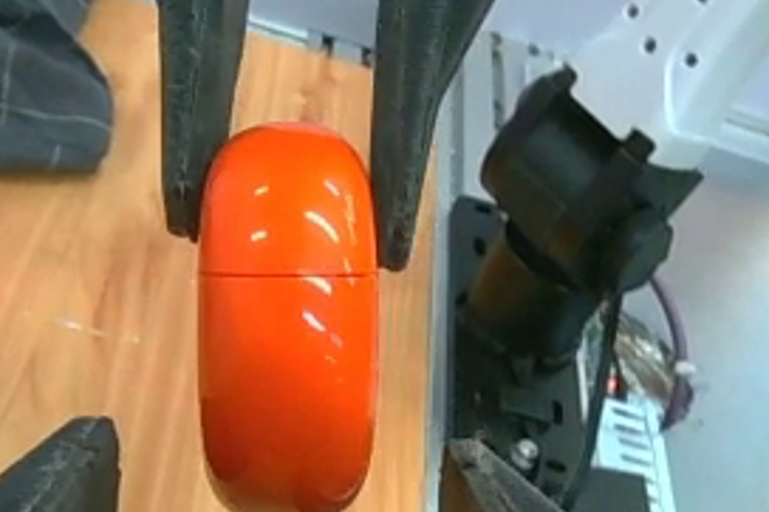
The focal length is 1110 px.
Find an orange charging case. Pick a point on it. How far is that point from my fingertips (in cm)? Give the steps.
Where the fingertips would meet: pixel (269, 450), depth ≈ 14.9 cm
Orange charging case: pixel (286, 205), depth ≈ 12.0 cm
Forward = object depth - fingertip depth = 12.0 - 14.9 = -2.9 cm
Right of the fingertips ≈ 0.2 cm
Down from the fingertips ≈ -3.0 cm
Total distance = √(forward² + right² + down²) = √((-2.9)² + 0.2² + (-3.0)²) = 4.2 cm
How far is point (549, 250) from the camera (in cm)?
50.6
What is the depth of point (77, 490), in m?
0.12
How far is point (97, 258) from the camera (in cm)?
55.6
